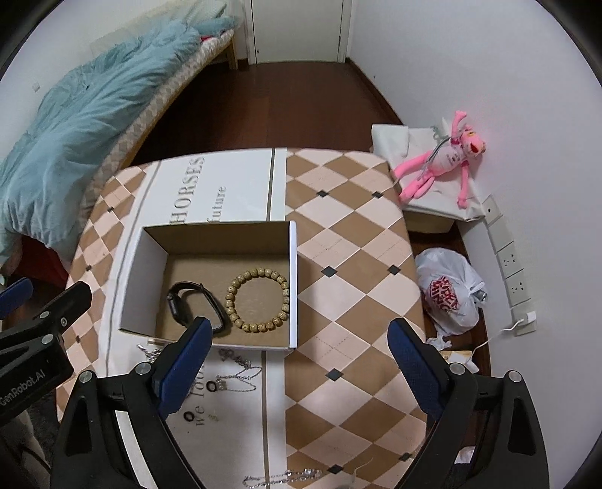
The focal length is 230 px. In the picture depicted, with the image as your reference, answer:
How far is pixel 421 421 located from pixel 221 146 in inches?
48.98

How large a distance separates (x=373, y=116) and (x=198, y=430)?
1556 millimetres

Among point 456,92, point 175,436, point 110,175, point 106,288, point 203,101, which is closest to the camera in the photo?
point 175,436

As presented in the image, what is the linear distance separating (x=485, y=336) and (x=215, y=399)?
31.71 inches

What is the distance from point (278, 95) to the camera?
1276 millimetres

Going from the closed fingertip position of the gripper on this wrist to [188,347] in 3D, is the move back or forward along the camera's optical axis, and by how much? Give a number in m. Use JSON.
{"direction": "back", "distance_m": 0.048}

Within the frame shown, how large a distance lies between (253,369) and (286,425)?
2.88 inches

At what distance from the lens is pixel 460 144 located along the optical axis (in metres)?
0.551

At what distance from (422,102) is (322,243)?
3.314ft

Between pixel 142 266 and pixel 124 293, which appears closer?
pixel 124 293

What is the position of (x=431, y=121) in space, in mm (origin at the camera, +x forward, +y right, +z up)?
(771, 579, 588)

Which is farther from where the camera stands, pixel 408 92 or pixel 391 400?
pixel 408 92

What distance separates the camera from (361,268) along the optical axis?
0.276 meters

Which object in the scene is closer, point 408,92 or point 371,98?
point 408,92

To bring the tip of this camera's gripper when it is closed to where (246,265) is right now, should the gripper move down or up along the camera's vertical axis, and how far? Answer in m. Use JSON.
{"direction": "up", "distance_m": 0.025}

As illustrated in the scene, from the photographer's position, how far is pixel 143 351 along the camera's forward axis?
224 mm

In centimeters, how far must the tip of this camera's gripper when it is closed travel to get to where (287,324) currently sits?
12.2

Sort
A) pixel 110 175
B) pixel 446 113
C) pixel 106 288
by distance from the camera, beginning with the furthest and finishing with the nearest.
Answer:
pixel 446 113
pixel 110 175
pixel 106 288

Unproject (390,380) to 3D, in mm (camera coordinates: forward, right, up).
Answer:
(218, 102, -139)

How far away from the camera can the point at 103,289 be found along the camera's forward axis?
0.839ft

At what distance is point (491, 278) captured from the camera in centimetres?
55.7

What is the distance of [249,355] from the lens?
0.232 metres

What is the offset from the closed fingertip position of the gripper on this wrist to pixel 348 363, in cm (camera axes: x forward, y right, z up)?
(9.9, 5.3, -8.0)

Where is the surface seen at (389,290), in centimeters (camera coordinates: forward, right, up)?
(26.4, 11.0, -4.2)

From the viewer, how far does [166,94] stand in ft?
1.934

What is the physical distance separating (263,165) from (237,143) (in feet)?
2.753

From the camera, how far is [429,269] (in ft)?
2.101
